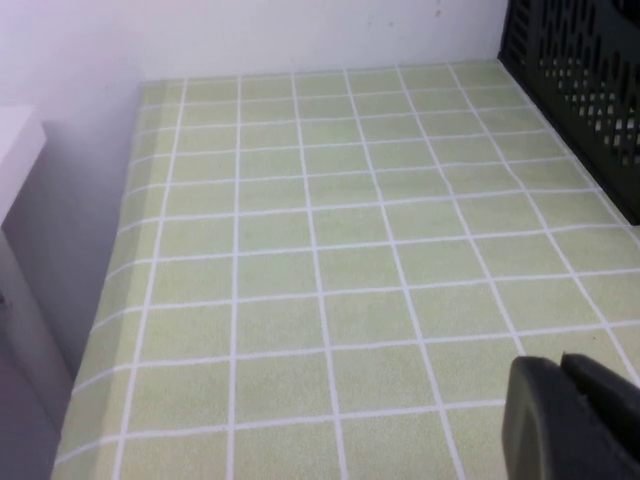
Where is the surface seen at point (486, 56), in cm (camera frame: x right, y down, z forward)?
(15.6, -17.8, 57.8)

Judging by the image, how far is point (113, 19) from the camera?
516mm

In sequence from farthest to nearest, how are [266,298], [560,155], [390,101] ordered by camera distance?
[390,101] → [560,155] → [266,298]

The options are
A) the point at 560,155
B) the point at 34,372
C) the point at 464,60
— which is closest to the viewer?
the point at 560,155

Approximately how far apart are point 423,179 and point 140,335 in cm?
21.7

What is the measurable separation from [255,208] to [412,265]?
4.47 inches

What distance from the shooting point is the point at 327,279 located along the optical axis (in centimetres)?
34.6

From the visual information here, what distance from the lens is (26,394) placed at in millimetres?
716

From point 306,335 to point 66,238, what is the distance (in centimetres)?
42.3

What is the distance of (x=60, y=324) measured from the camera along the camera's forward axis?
718 mm

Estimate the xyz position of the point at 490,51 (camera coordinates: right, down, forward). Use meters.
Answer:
(0.159, -0.182, 0.575)

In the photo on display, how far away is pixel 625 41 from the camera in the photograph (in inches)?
14.87

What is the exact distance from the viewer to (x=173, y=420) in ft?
0.908

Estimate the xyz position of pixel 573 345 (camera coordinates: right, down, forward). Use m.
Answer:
(0.126, 0.050, 0.306)

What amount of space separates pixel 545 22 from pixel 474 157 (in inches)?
5.25

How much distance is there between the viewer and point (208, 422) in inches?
10.84

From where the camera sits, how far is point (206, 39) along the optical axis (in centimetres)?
53.7

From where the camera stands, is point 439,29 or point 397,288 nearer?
point 397,288

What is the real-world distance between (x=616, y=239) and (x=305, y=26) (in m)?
0.320

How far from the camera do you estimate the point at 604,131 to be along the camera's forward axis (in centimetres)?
40.7

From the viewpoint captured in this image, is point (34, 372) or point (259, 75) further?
point (34, 372)

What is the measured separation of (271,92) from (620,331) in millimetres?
345
